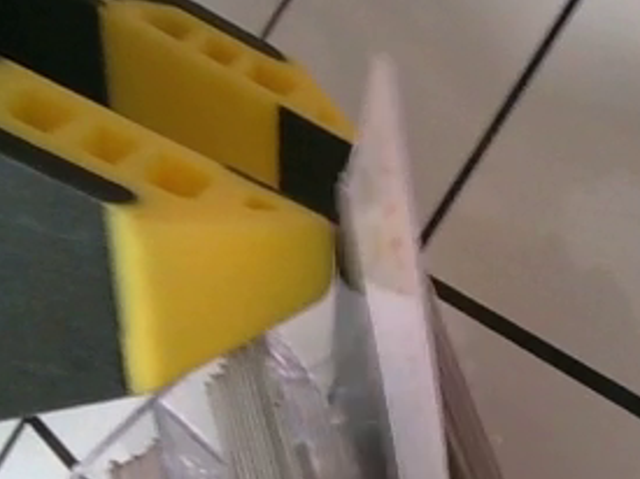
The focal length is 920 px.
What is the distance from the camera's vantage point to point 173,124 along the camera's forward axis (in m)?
0.193

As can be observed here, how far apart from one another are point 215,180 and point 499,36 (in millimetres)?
121

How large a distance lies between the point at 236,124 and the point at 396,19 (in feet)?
0.324

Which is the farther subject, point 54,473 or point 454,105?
point 54,473

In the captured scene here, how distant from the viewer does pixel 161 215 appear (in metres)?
0.138

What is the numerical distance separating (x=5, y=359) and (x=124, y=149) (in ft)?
0.129

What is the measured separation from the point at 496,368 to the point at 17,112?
113mm

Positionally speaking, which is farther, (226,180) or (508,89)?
(508,89)

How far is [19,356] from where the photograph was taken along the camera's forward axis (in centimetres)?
15.4

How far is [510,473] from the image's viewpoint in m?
0.192

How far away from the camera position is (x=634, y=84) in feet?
0.698

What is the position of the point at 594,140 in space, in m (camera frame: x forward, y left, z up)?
(0.213, -0.064, 0.023)

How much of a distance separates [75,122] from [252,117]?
0.044 metres

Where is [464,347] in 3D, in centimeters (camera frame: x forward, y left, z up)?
(21.2, -3.4, -2.5)

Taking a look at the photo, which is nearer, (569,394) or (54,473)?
(569,394)

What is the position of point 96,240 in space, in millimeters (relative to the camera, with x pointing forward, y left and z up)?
(138, 32, -1)

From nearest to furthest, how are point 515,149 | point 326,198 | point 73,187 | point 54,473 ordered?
point 73,187 < point 326,198 < point 515,149 < point 54,473

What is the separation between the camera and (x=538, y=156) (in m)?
0.221

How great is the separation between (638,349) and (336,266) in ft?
0.229

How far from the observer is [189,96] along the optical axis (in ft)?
0.619

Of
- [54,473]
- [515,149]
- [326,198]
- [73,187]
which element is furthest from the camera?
[54,473]

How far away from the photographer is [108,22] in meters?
0.188

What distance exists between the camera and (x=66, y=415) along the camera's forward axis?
0.950 feet
